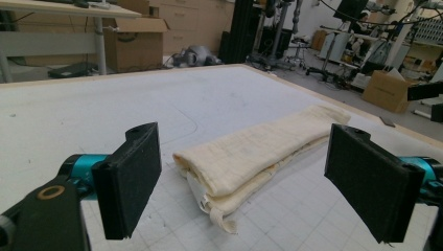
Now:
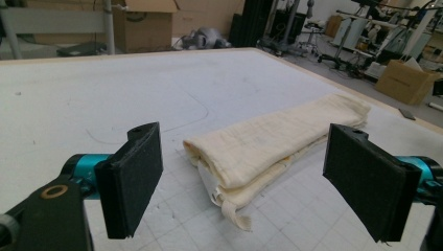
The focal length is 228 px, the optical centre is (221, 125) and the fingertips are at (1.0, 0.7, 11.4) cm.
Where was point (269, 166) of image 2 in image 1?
[254, 175]
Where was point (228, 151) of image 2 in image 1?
[215, 161]
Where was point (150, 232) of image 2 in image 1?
[143, 240]
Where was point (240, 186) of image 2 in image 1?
[228, 194]
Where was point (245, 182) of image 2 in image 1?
[231, 190]
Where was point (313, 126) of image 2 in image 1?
[297, 135]
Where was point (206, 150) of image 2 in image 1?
[194, 161]
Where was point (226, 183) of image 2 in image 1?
[213, 191]
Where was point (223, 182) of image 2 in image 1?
[210, 190]
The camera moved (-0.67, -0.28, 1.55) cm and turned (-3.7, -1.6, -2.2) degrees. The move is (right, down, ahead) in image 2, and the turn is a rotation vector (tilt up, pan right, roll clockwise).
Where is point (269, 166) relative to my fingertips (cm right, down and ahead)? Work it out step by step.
Match in image 1: (254, 175)
Lens distortion: small, but the shift is too small to rely on once the turn is undone
Depth ≈ 21.5 cm
Right of the camera = (x - centre x) · depth / focal length = (269 - 221) · 21.5 / 228 = 4.5 cm
Down from the camera = (y - centre y) · depth / focal length = (166 - 125) · 21.5 / 228 = 3.9 cm
Offset = (right, down, depth) - fingertips = (4.5, 3.9, 21.5) - (1.0, 0.7, 11.4) = (3.5, 3.2, 10.1) cm
Between the fingers? no
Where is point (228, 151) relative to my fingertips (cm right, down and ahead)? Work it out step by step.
Match in image 1: (215, 161)
Lens distortion: small
With the camera's turn undone = (215, 161) rotated by (3.7, 1.6, 2.2) degrees = (220, 146)
Parallax in x = 220 - 228 = -8 px, too small to triangulate
Depth ≈ 21.8 cm
Right of the camera = (x - centre x) · depth / focal length = (228 - 221) · 21.8 / 228 = 0.7 cm
Down from the camera = (y - centre y) · depth / focal length = (151 - 125) · 21.8 / 228 = 2.5 cm
Offset = (right, down, depth) - fingertips = (0.7, 2.5, 21.8) - (1.0, 0.7, 11.4) = (-0.3, 1.8, 10.4) cm
Between the fingers? no
